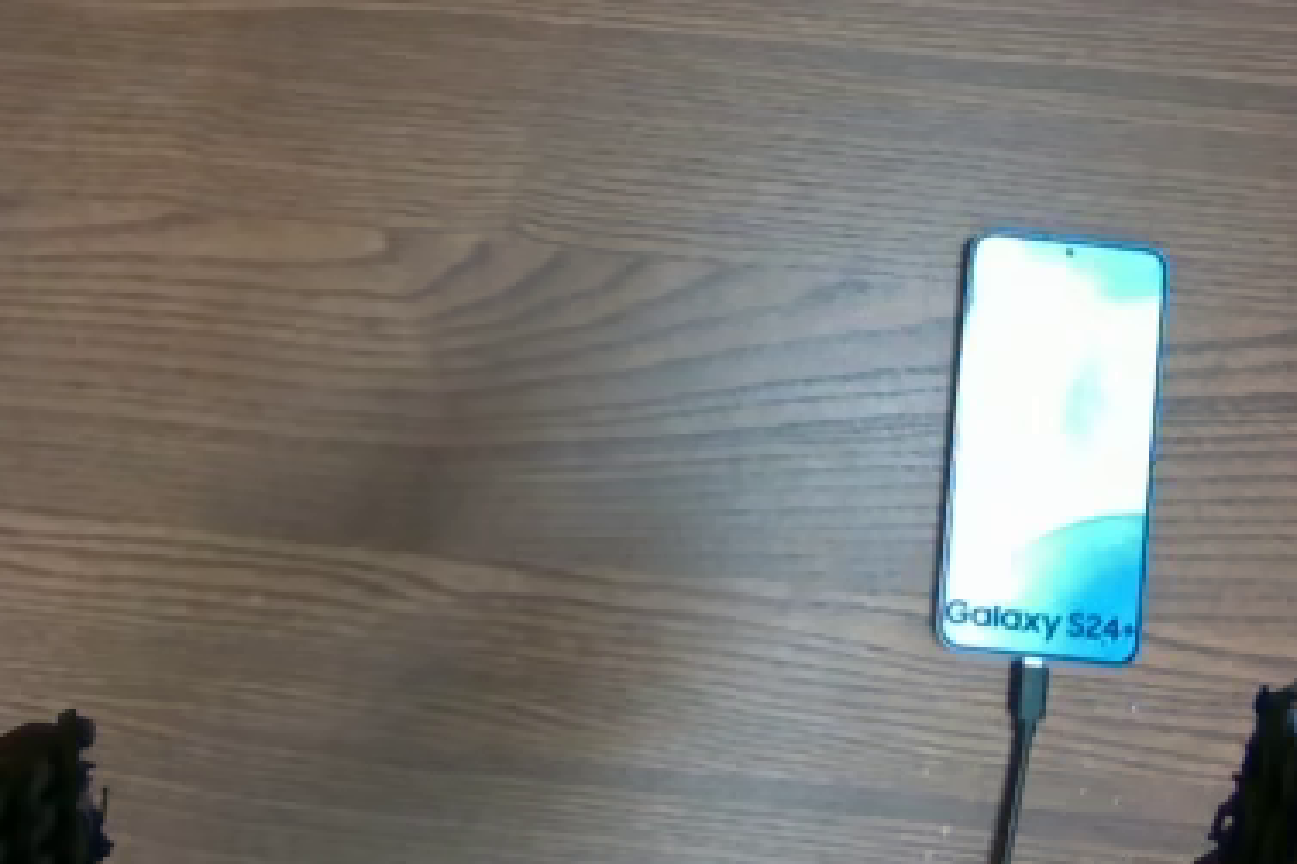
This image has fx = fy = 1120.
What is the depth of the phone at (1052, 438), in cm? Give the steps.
Real size ≈ 15.6 cm
Edges: (1036, 654), (1068, 239)
Size in pixels = sqrt((1068 - 1036)^2 + (654 - 239)^2) = 416 px
Depth = focal length * real size / size in pixels = 1120 * 15.6 / 416 = 42.0 cm
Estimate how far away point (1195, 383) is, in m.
0.427
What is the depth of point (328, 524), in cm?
42.7
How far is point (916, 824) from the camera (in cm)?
41.7
